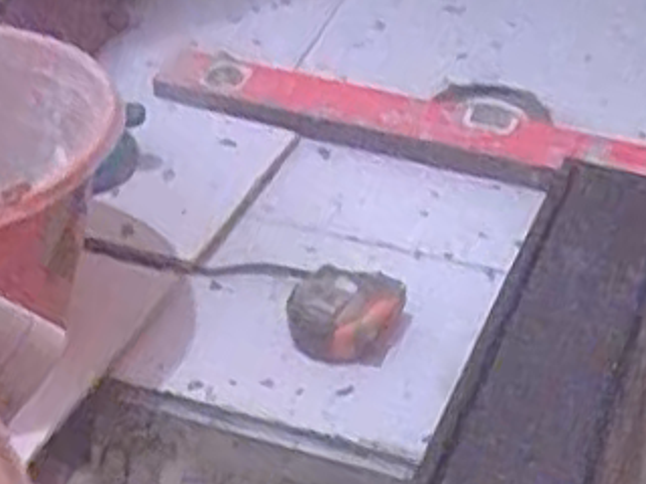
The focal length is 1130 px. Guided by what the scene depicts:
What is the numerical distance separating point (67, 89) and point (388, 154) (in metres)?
0.303

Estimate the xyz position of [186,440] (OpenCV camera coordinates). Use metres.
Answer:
(-0.090, 0.131, 0.738)

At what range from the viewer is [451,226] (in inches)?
35.40

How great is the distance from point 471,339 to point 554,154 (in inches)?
7.89

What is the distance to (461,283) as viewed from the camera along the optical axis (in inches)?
33.55

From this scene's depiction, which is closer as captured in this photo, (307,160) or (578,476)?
(578,476)

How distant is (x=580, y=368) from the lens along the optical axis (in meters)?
0.730

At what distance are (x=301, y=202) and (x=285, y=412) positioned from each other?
0.737ft

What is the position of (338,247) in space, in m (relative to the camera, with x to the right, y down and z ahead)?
(0.012, 0.004, 0.892)

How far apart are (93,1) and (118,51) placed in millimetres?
56

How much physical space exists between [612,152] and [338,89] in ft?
0.781

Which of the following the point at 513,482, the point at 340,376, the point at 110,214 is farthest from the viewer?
the point at 110,214

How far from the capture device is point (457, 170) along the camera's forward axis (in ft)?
3.084

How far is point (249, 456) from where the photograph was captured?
727mm

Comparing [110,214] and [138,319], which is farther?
[110,214]

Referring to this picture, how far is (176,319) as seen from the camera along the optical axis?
0.796 m

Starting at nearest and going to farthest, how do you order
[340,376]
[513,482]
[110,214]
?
[513,482] < [340,376] < [110,214]

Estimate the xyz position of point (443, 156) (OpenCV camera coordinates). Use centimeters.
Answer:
(9.9, -7.1, 95.1)

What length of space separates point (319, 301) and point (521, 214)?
20.0 centimetres

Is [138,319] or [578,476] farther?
[138,319]

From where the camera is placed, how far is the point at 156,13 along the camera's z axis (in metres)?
1.068

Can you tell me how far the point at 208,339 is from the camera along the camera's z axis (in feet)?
2.566

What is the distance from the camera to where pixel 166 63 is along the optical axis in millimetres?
1040
